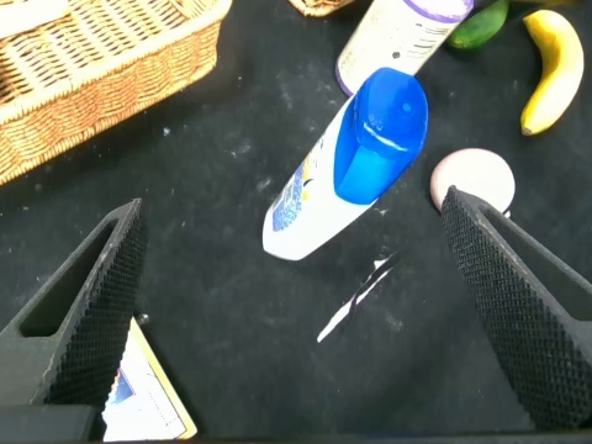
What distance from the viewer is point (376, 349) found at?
0.31 m

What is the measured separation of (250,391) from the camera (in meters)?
0.27

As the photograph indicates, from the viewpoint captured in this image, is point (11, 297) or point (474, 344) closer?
point (11, 297)

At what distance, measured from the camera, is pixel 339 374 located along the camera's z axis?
0.969 ft

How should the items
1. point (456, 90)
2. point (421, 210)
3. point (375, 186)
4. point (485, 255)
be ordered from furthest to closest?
point (456, 90)
point (421, 210)
point (375, 186)
point (485, 255)

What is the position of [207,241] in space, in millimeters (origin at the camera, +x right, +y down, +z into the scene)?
(-66, 14, 293)

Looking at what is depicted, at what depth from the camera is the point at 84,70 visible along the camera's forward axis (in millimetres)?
235

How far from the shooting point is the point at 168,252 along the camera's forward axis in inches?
11.08

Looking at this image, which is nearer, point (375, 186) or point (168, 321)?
point (375, 186)

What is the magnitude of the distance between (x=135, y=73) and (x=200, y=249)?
0.434ft

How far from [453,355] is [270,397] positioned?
154mm

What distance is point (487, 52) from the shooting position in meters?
0.47

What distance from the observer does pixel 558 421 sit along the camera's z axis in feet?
0.28

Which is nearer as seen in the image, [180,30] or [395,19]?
[180,30]

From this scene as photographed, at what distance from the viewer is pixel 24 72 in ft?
0.92

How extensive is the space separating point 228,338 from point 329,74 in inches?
10.19

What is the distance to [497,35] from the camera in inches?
18.99

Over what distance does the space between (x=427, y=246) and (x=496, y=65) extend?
0.816 ft

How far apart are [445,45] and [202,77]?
0.908 ft

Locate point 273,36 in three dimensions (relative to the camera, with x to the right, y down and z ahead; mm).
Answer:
(-22, -177, 377)

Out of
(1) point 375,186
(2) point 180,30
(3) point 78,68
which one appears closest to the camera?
(1) point 375,186

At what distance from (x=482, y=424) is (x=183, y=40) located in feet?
1.20

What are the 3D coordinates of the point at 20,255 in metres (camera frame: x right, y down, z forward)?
(-0.183, 0.023, 0.248)
